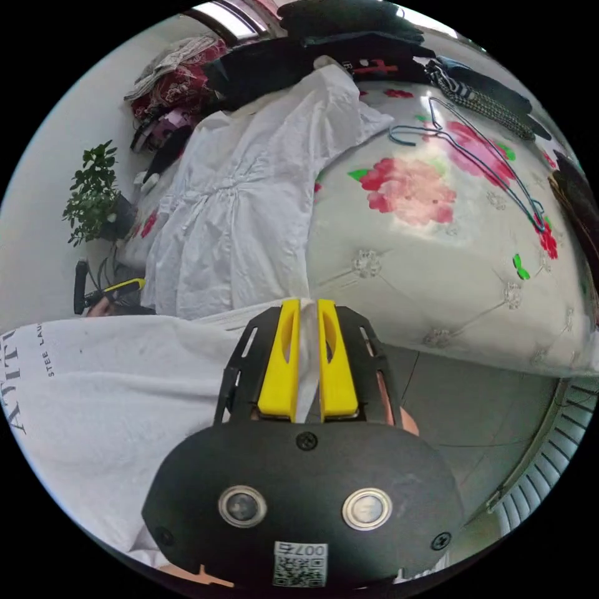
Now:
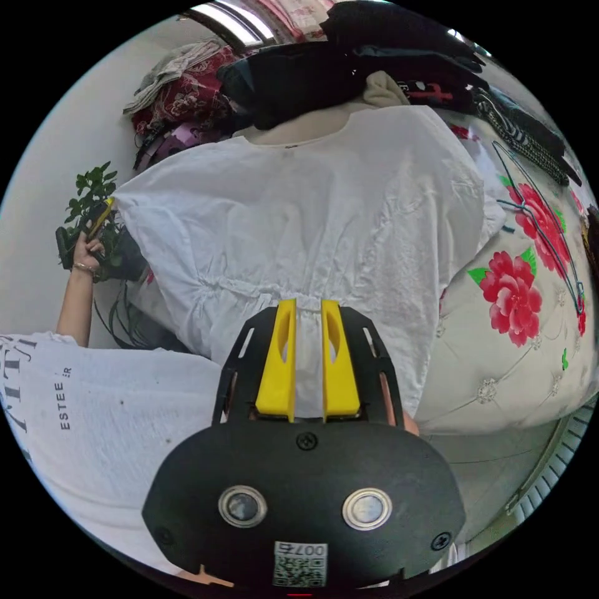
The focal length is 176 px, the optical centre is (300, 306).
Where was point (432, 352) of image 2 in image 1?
[298, 226]
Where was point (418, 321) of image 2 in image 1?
[290, 206]
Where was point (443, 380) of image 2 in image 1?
[309, 248]
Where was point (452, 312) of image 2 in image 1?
[323, 197]
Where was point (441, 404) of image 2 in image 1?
[309, 272]
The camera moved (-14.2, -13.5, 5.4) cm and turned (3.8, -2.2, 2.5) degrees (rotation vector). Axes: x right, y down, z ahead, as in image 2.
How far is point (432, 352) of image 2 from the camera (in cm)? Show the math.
Match in image 1: (298, 226)
Lens distortion: too large to triangulate
Estimated depth ~ 15.7 cm
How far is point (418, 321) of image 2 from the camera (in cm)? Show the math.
Match in image 1: (290, 206)
Lens distortion: too large to triangulate
Estimated depth ~ 17.0 cm
